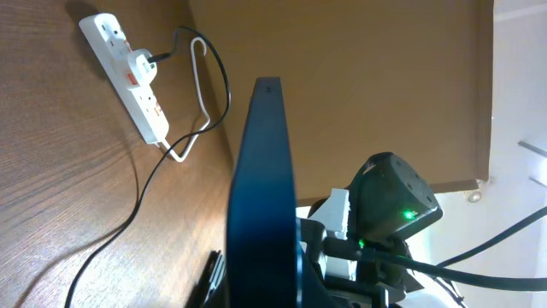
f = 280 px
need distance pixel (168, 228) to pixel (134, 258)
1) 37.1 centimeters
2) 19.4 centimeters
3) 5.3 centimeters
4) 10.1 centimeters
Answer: 4)
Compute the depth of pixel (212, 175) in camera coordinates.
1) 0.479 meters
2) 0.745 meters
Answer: 2)
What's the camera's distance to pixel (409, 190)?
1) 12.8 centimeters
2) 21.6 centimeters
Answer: 2)
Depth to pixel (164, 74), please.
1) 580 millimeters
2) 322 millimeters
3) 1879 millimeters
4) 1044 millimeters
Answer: 1)
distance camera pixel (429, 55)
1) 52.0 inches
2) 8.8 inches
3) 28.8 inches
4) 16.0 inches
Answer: 3)
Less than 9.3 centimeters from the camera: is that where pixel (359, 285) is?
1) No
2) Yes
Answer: 1)
